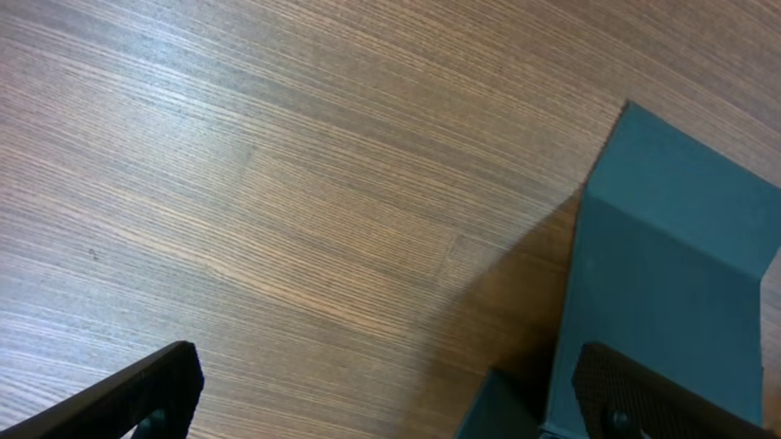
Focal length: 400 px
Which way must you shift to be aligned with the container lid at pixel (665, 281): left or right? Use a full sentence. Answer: To line up with the container lid at pixel (665, 281), the gripper must shift right.
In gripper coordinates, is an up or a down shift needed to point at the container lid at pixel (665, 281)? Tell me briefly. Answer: You'd move down.
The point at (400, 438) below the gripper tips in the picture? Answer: Yes.
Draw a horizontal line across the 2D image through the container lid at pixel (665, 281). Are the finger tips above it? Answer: No.
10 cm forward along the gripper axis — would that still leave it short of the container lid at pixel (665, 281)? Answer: Yes
